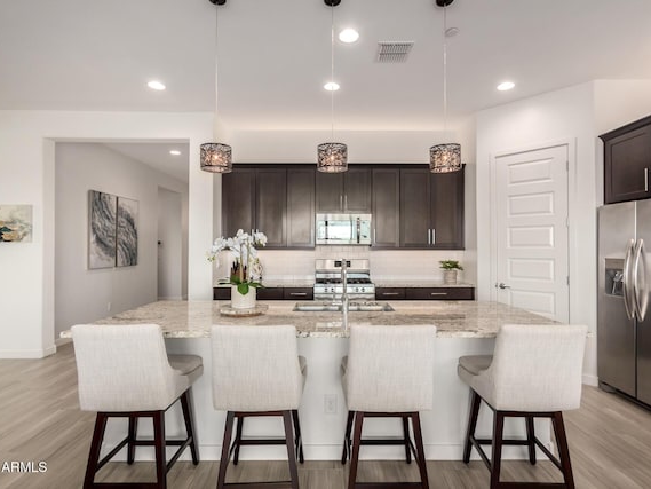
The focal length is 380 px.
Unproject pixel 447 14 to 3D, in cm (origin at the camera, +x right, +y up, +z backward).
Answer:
(84, 158, -256)

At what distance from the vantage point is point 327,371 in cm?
239

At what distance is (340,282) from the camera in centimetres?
490

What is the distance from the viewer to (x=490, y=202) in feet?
14.1

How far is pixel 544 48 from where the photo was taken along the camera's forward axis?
3003 mm

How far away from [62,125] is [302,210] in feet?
9.83

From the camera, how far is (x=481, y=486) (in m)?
2.10

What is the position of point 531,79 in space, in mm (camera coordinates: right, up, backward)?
(1980, 1582, -3570)

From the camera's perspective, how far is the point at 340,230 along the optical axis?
191 inches

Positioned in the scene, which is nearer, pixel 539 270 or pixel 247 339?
pixel 247 339

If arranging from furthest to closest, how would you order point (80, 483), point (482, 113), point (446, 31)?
point (482, 113), point (446, 31), point (80, 483)

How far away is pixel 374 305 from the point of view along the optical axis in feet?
9.32

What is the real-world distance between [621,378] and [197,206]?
4557 mm

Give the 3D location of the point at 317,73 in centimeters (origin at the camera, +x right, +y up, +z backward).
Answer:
(-7, 158, -347)

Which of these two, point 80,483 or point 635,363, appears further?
point 635,363

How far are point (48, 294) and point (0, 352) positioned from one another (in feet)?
2.75

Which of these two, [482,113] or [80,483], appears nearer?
[80,483]

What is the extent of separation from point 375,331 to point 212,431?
1358 mm

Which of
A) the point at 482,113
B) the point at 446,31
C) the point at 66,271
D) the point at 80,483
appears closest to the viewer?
the point at 80,483

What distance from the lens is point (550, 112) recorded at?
12.7ft

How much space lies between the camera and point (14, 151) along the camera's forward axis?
455 centimetres

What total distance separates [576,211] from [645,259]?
860 mm

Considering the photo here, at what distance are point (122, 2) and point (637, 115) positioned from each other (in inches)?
179
